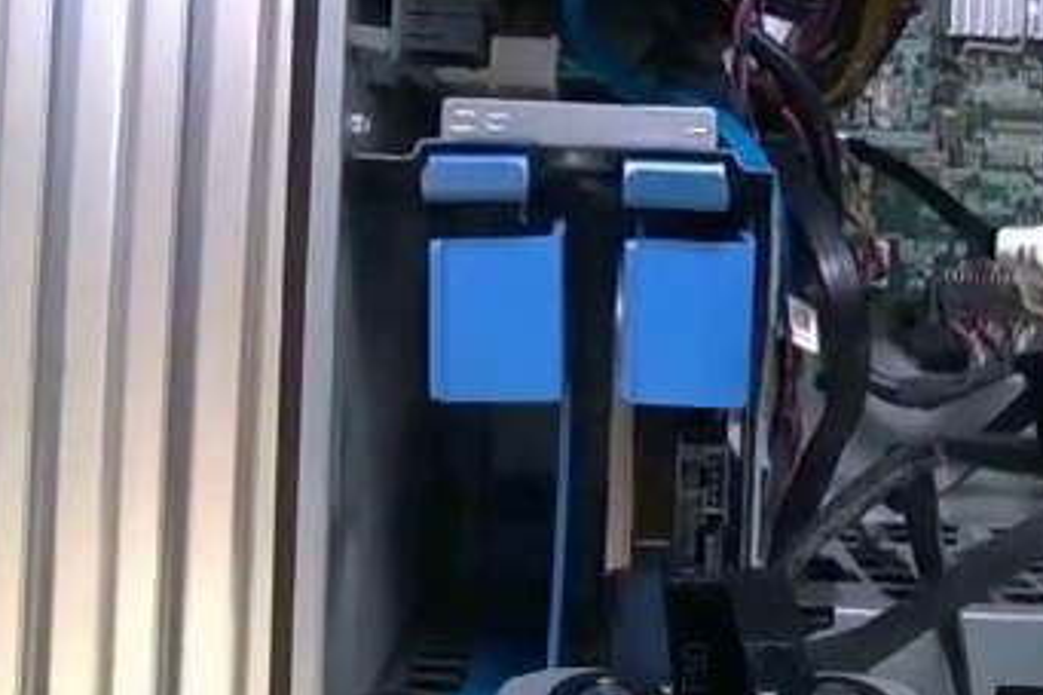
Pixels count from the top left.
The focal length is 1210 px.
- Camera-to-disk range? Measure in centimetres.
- 19.2 cm
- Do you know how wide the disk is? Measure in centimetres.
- 2.1 cm
